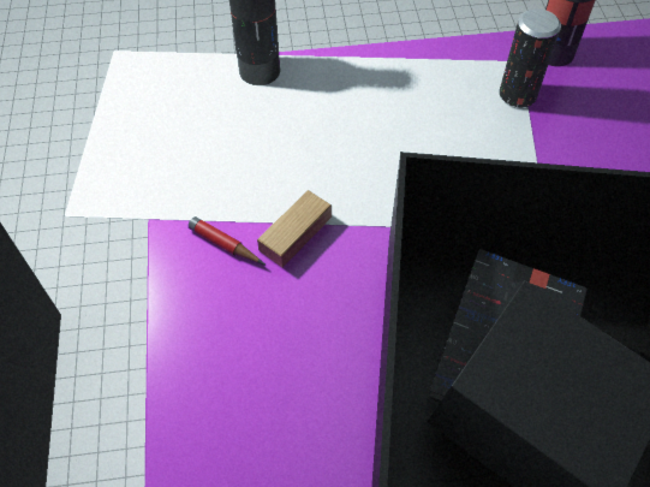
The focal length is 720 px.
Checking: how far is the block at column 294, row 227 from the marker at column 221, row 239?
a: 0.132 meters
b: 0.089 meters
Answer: b
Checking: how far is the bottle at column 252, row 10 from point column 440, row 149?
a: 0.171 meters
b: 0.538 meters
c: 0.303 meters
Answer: c
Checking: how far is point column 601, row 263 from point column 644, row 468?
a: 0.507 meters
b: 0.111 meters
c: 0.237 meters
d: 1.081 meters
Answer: c
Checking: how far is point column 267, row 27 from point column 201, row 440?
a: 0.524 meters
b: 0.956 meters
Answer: a
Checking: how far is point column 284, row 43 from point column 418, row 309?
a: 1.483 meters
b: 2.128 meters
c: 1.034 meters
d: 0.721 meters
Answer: a
